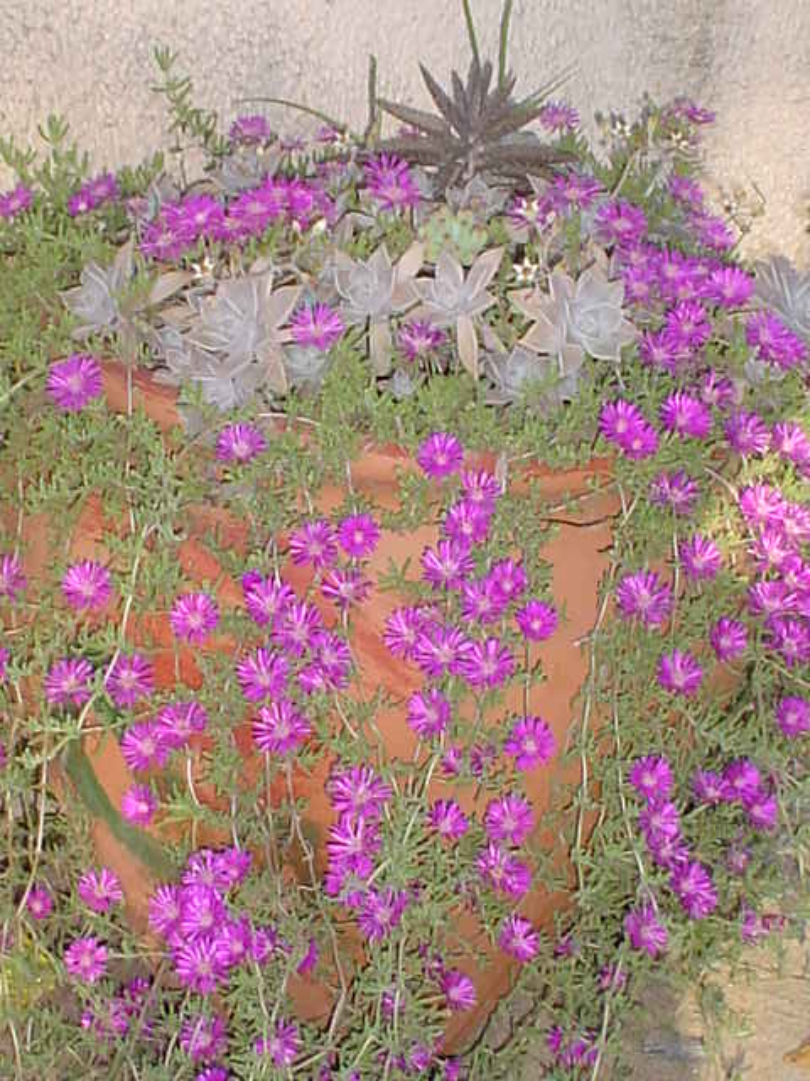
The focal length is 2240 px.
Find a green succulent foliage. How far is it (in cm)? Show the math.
Position in the image: (453, 235)
Opposite edges: (419, 230), (486, 240)
Size in the image = sqrt((486 - 419)^2 + (240 - 230)^2) = 68 px
True size ≈ 4.9 cm
Depth = focal length * true size / size in the image = 2240 * 4.9 / 68 = 161.4 cm
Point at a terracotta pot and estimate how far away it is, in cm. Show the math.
Position in the image: (373, 659)
Opposite edges: (29, 553), (566, 730)
Size in the image = sqrt((566 - 29)^2 + (730 - 553)^2) = 565 px
True size ≈ 39.5 cm
Depth = focal length * true size / size in the image = 2240 * 39.5 / 565 = 156.6 cm
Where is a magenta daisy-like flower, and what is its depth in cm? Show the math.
Position in the image: (358, 793)
Opposite edges: (326, 782), (388, 801)
Size in the image = sqrt((388 - 326)^2 + (801 - 782)^2) = 65 px
True size ≈ 4.4 cm
Depth = focal length * true size / size in the image = 2240 * 4.4 / 65 = 151.6 cm
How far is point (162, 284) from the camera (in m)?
1.559
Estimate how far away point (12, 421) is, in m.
1.580
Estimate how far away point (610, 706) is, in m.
1.583
